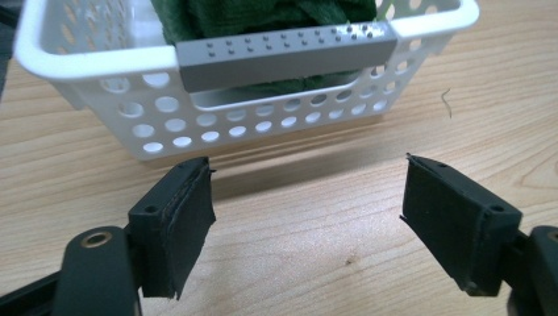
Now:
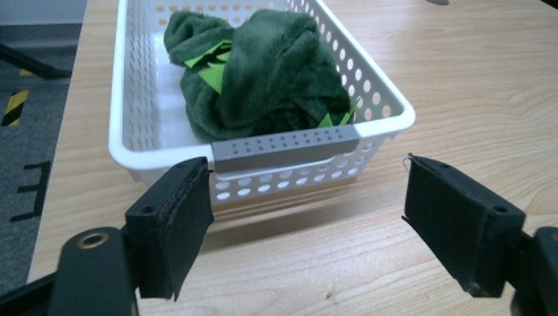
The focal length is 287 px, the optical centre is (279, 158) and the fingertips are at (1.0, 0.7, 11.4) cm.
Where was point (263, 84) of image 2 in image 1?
out of view
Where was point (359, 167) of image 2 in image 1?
[389, 100]
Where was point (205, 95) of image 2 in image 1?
out of view
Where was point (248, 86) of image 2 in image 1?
out of view
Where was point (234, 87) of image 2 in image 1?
out of view
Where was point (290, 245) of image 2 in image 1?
[298, 199]
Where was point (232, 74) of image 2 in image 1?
out of view
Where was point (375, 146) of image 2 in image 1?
[413, 66]
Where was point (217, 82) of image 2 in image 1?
out of view
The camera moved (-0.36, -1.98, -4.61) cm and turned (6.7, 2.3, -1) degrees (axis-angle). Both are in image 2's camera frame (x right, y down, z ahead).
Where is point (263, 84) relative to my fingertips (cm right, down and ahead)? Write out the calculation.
In image 1: out of view, so can't triangulate
Depth ≈ 16.4 cm
Right of the camera = (x − centre x) × depth ÷ focal length = (263 − 279) × 16.4 ÷ 287 = -0.9 cm
Down from the camera = (y − centre y) × depth ÷ focal length = (84 − 158) × 16.4 ÷ 287 = -4.2 cm
From the fingertips = (right, down, depth) − fingertips = (-0.9, -4.2, 16.4) − (1.0, 0.7, 11.4) = (-1.9, -4.9, 5.0) cm
Is that point where the fingertips would close? no
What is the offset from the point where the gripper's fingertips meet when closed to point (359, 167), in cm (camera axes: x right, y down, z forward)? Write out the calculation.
In image 1: (389, 100)
Lens distortion: small
Corrected for the turn = (389, 100) rotated by (-6.7, -2.3, 1) degrees = (375, 137)
Parallax in y = 137 − 167 = -30 px
Pixels from centre = 137 − 158 = -21 px
Depth = (focal length × move down − pixels from centre × move ahead) ÷ parallax = (287 × (-1.98) − (-21) × (-4.61)) ÷ (-30) = (-568.26 − 96.81) ÷ (-30) = -665.07 ÷ (-30) = 22.2 cm
Right of the camera = (x − centre x) × depth ÷ focal length = (359 − 279) × 22.2 ÷ 287 = 6.2 cm
Down from the camera = (y − centre y) × depth ÷ focal length = (167 − 158) × 22.2 ÷ 287 = 0.7 cm
From the fingertips = (right, down, depth) − fingertips = (6.2, 0.7, 22.2) − (1.0, 0.7, 11.4) = (5.2, 0.0, 10.8) cm
Is that point where the fingertips would close? no
